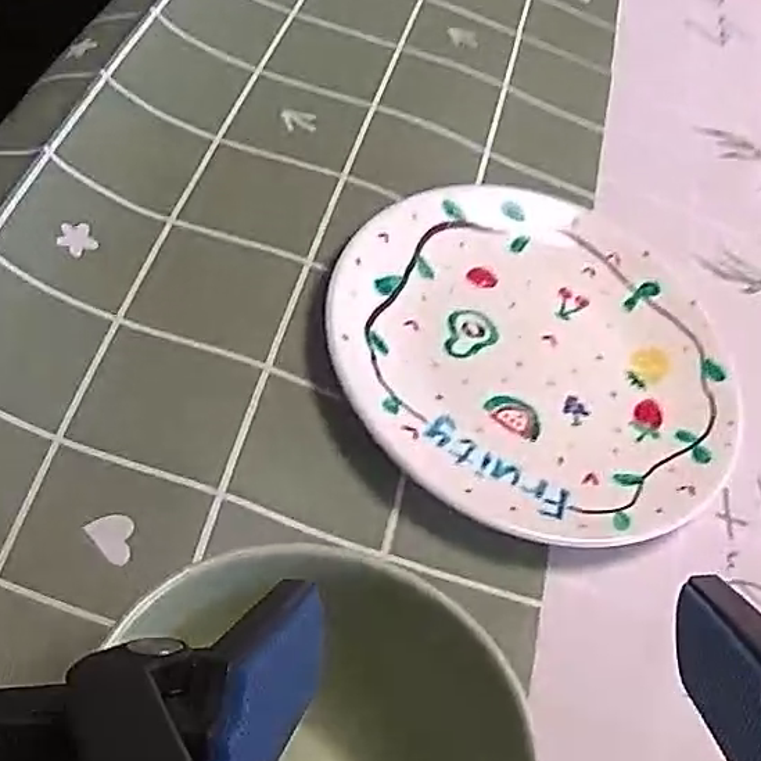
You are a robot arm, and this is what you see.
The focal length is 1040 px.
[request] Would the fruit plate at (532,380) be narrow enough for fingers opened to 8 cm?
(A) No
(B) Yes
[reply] (A)
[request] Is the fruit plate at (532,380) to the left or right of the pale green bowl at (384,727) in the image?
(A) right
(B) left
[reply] (A)
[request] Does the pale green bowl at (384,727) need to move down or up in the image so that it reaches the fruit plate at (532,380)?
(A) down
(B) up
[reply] (B)
